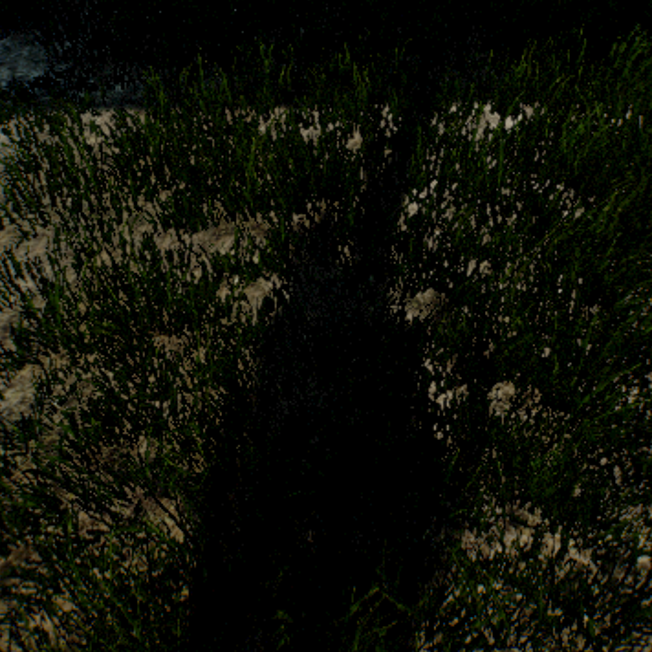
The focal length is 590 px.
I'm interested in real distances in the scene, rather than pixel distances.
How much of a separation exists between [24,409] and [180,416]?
982 millimetres

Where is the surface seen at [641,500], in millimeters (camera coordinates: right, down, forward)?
(1609, 856, 3148)

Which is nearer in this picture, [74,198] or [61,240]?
[61,240]

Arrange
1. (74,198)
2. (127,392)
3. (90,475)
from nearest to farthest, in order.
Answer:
1. (90,475)
2. (127,392)
3. (74,198)

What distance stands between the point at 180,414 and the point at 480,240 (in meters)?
2.34

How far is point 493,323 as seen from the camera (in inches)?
147

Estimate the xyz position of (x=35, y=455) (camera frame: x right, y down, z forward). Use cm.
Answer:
(-150, 63, 319)

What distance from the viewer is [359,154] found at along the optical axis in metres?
4.97

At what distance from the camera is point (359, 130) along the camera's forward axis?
208 inches

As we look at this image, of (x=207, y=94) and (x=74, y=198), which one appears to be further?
(x=207, y=94)

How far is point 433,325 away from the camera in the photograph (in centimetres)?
387

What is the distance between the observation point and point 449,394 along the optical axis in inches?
146

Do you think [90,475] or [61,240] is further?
[61,240]

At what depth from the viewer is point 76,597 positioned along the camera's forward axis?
2778 millimetres

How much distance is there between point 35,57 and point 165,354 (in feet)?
16.3

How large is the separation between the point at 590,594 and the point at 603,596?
11 centimetres

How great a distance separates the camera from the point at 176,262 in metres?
4.16

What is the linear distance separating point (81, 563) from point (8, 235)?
2963 millimetres

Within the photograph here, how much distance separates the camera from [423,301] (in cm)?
416

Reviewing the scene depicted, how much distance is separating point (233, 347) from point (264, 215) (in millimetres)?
1304

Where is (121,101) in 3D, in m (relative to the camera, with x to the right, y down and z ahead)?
(-2.17, -2.41, 5.94)

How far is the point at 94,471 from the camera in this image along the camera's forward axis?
3.22 m

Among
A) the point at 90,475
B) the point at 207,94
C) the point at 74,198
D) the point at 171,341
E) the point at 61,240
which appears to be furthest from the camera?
the point at 207,94
